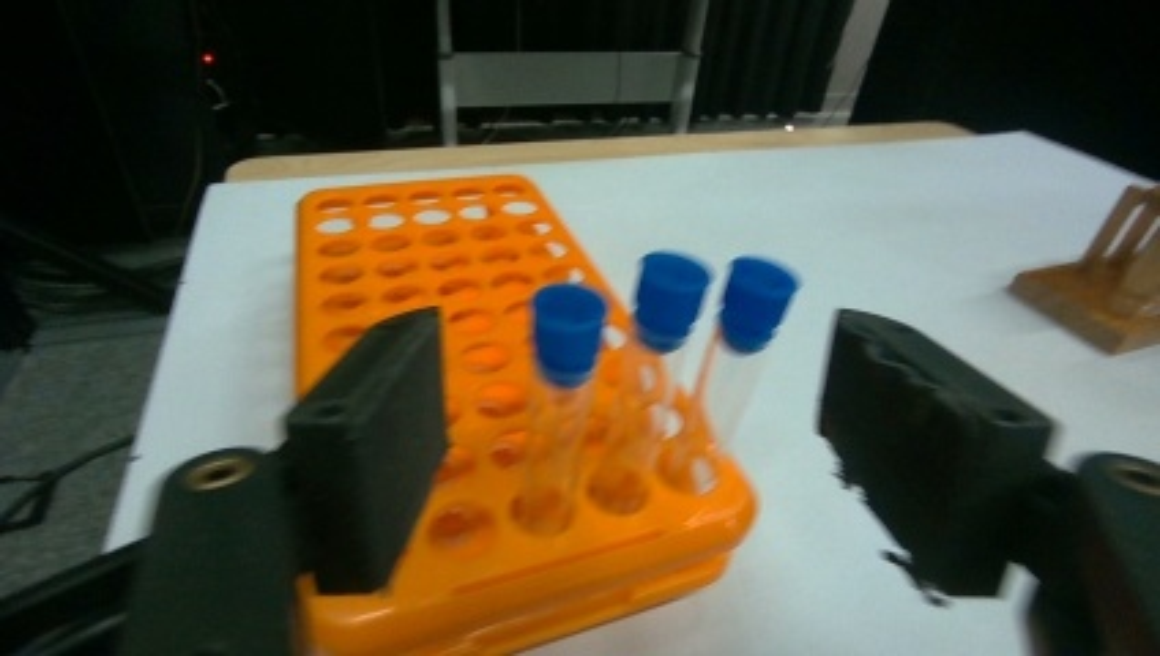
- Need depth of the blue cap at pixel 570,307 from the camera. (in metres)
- It's about 0.123m away.
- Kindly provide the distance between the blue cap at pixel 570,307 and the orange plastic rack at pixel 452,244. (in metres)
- About 0.161m apart.
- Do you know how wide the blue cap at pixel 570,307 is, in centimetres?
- Probably around 1.3cm.
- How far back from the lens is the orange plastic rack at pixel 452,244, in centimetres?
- About 27.1cm.
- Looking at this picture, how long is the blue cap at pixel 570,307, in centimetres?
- Estimated 2.2cm.
